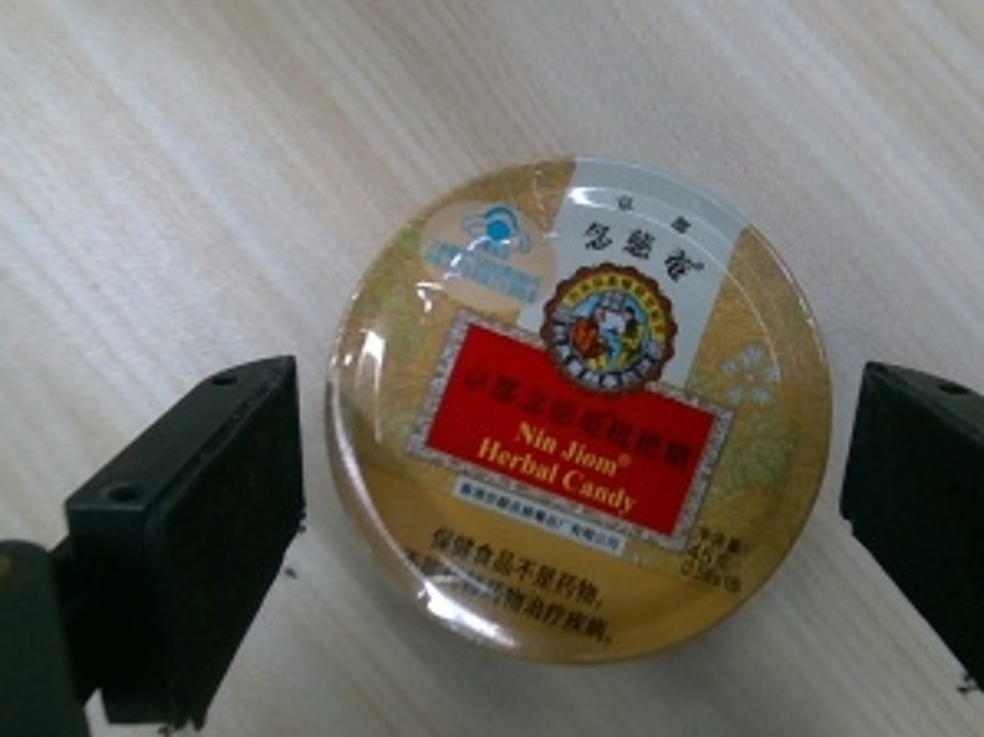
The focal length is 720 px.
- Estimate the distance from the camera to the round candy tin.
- 9.7 centimeters
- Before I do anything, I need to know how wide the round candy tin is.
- 6.8 centimeters
